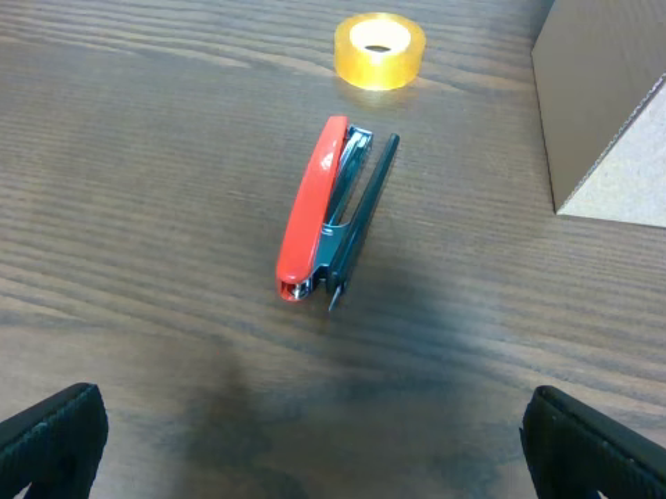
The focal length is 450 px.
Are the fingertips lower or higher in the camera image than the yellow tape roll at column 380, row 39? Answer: In the camera image, the fingertips appear lower than the yellow tape roll at column 380, row 39.
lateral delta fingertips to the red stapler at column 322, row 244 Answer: It comes to 5 millimeters right.
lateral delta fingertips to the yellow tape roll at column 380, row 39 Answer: It comes to 44 millimeters right.
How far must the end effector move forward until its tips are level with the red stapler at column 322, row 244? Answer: About 107 millimeters.
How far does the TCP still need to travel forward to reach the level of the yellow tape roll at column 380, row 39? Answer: Still 243 millimeters.
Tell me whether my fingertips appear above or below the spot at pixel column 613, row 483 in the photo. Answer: In the photo, the fingertips are above the spot at pixel column 613, row 483.
